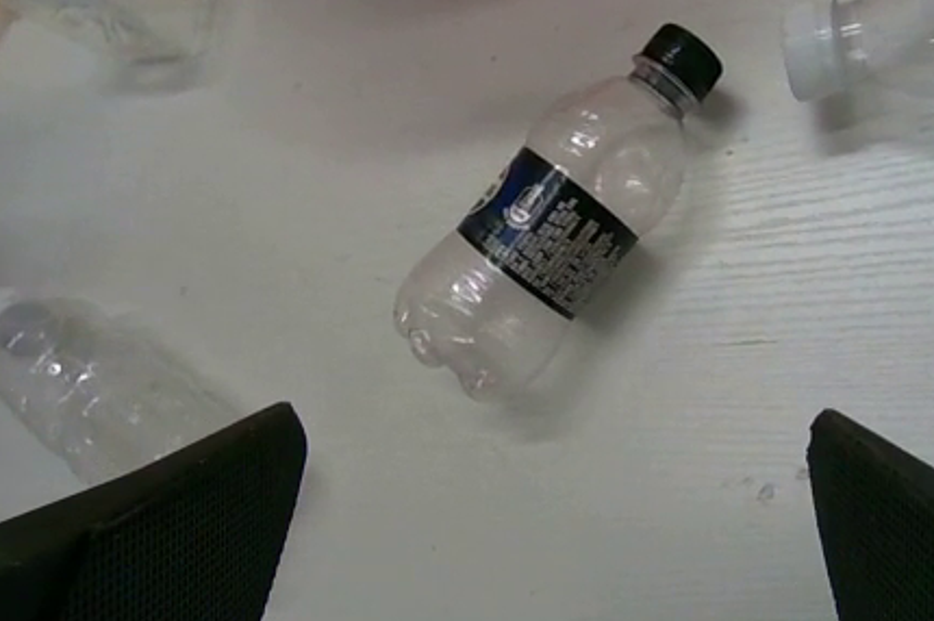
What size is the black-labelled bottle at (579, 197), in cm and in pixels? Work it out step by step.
Real size: about 15.3 cm
Endpoints: (438, 366), (706, 47)
Size in the image = sqrt((706 - 438)^2 + (366 - 47)^2) = 417 px
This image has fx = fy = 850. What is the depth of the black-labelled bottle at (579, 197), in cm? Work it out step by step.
Distance from the camera = focal length * real size / size in the image = 850 * 15.3 / 417 = 31.2 cm
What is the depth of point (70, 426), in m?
0.423
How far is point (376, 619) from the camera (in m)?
0.363
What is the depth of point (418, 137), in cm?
39.8
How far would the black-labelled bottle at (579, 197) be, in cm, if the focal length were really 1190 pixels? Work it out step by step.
Distance from the camera = focal length * real size / size in the image = 1190 * 15.3 / 417 = 43.7 cm
